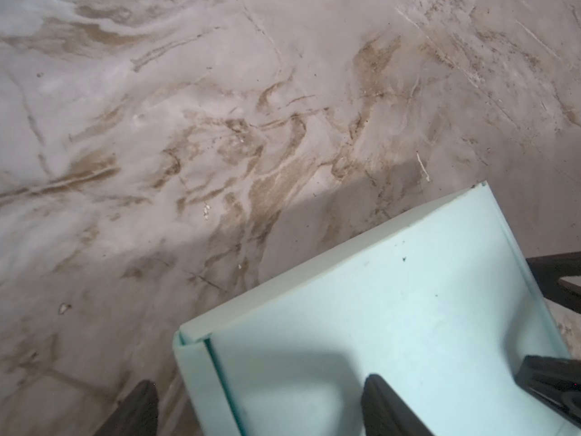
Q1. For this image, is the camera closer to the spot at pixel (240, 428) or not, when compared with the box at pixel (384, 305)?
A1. Yes.

